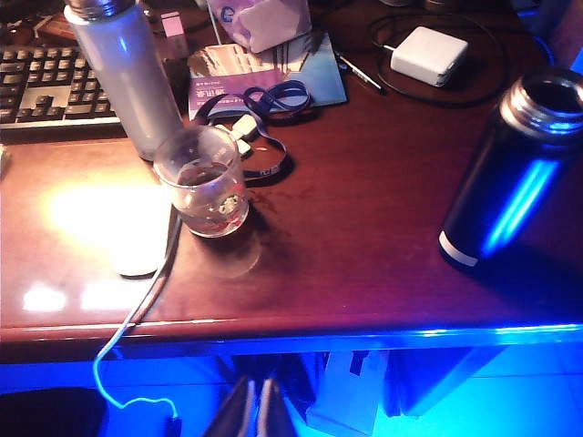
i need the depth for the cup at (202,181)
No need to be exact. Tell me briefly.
Relative to the camera, the cup at (202,181) sits at a depth of 399 mm.
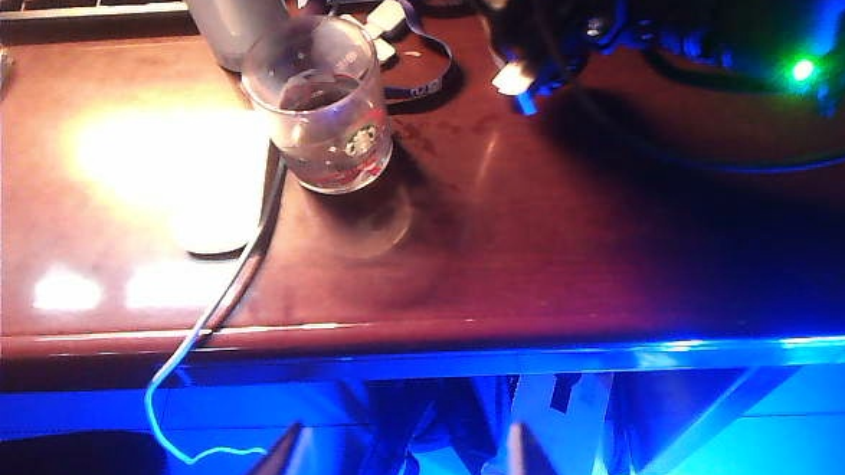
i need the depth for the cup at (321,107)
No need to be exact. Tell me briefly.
Relative to the camera, the cup at (321,107) sits at a depth of 396 mm.
